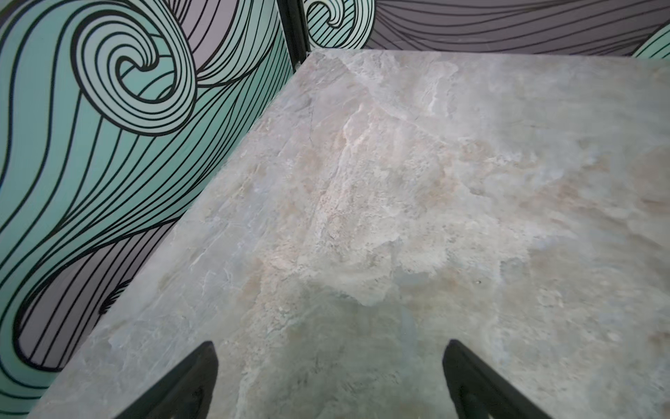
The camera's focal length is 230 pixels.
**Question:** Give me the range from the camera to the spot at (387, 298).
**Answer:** Approximately 0.162 m.

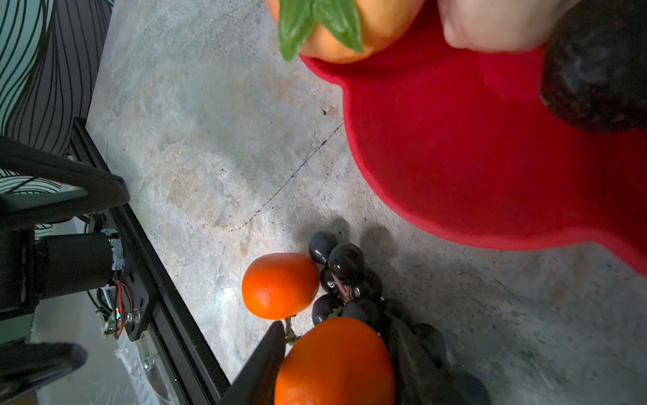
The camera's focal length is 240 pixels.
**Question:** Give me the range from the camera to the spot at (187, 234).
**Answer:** Approximately 0.245 m.

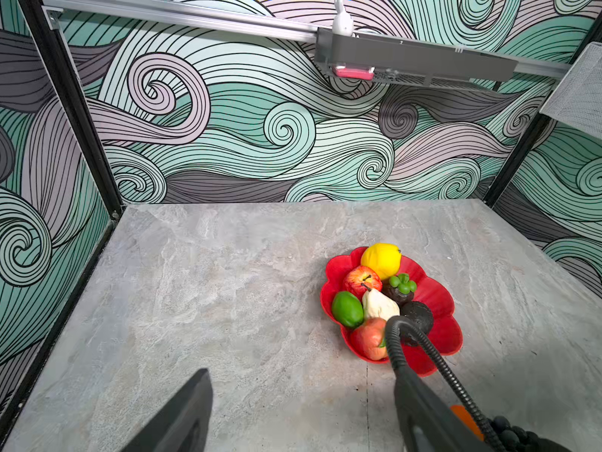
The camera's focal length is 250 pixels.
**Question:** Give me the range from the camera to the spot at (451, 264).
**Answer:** Approximately 0.629 m.

